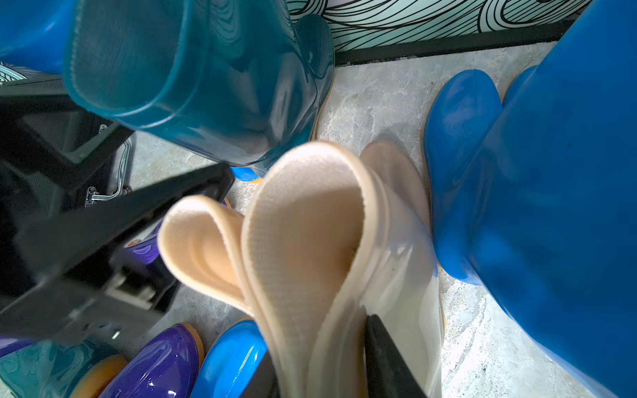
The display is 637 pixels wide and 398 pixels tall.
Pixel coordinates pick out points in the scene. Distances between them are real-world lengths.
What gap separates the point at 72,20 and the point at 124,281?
10.1cm

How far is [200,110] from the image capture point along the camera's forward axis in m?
0.14

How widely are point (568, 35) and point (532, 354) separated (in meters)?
0.31

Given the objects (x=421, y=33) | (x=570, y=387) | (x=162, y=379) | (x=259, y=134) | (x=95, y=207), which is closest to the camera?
(x=95, y=207)

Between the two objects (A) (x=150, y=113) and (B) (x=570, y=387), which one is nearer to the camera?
(A) (x=150, y=113)

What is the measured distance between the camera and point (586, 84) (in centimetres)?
9.5

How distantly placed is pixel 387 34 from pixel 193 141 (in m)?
0.34

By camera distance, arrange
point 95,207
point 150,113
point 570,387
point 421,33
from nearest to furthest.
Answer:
point 95,207 < point 150,113 < point 570,387 < point 421,33

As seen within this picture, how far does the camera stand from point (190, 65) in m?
0.12

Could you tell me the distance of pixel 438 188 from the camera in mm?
280

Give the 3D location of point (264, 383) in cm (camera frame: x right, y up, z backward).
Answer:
(-1.4, -4.6, -6.2)

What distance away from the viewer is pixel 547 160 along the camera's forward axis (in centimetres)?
11.3

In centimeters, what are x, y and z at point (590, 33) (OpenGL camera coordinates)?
(11.9, 6.8, -9.6)

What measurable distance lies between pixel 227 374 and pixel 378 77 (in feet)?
1.40

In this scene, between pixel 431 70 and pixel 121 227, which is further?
pixel 431 70

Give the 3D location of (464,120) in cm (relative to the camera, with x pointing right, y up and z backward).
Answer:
(18.2, 9.1, -28.0)

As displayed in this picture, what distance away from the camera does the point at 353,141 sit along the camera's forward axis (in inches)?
13.54

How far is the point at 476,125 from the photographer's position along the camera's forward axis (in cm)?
27.4

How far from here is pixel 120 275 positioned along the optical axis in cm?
10.1

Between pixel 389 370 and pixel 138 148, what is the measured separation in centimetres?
51.1

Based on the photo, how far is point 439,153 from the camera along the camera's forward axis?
286 millimetres

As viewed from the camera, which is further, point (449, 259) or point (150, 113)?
point (449, 259)

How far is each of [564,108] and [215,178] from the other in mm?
181
